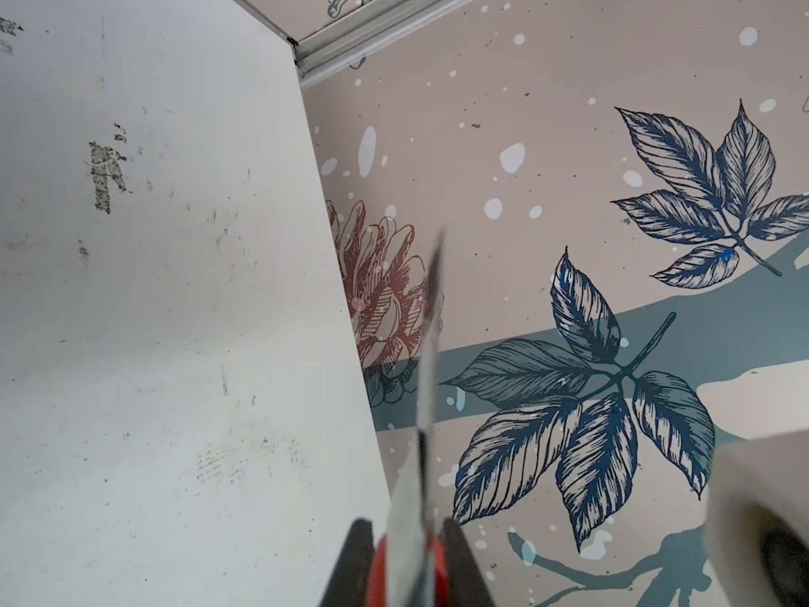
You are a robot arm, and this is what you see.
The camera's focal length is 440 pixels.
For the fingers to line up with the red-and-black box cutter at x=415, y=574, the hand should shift 3 mm right.
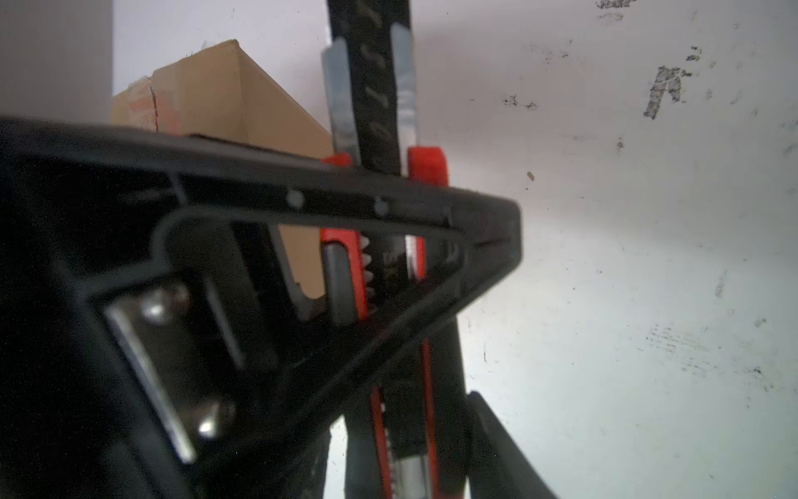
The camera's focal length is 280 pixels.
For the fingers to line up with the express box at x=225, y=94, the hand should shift 101 mm left.
